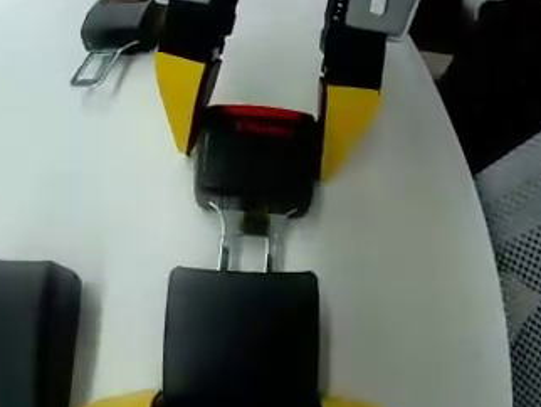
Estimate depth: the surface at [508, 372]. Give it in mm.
about 132 mm

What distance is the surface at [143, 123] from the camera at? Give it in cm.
about 17.0 cm

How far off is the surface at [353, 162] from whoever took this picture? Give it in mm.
about 173 mm

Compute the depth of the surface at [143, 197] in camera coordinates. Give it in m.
about 0.151 m

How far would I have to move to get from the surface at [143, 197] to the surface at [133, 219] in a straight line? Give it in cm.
about 1.1 cm

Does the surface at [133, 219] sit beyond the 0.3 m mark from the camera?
no

